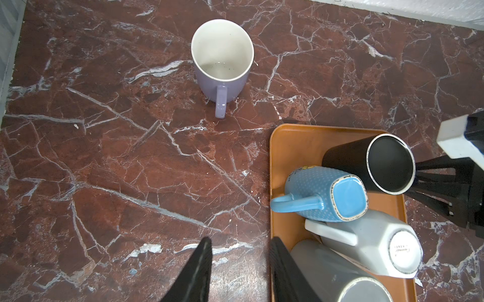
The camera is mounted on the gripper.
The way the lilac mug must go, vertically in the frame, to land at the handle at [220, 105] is down.
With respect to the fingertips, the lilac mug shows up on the left side of the frame.
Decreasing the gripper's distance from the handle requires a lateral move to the left.
